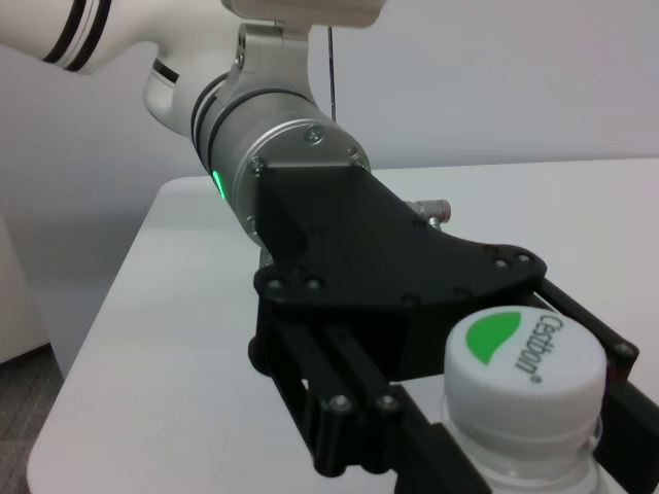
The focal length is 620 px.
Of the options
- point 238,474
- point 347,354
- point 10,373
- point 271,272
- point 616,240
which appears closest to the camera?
point 347,354

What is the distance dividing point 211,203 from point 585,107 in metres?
0.423

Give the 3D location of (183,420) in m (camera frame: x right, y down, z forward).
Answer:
(-0.099, 0.112, 0.408)

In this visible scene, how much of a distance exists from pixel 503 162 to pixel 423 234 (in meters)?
0.561

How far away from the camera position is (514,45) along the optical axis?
2.156ft

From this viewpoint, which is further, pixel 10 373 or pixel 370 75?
pixel 10 373

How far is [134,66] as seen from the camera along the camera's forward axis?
653 millimetres

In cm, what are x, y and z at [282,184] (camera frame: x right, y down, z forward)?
(-2.1, -2.4, 23.9)

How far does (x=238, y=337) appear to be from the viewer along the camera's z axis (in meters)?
0.478

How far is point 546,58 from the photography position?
26.13 inches

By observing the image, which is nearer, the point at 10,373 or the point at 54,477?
the point at 54,477

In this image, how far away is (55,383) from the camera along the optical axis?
149.6 cm

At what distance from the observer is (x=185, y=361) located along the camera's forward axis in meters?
0.456

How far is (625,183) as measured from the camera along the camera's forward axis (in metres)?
0.676

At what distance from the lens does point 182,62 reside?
1.056 ft

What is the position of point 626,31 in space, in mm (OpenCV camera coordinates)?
(298, -223, 647)

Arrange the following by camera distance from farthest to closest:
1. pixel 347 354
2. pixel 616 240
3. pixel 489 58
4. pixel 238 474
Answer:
pixel 489 58, pixel 616 240, pixel 238 474, pixel 347 354

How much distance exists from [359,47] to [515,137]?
206mm

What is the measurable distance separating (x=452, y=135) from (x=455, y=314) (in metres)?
0.566

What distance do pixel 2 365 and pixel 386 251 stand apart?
5.328ft

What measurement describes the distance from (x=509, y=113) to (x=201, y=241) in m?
0.367

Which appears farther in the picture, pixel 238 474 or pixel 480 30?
pixel 480 30

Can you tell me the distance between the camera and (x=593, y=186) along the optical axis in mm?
671
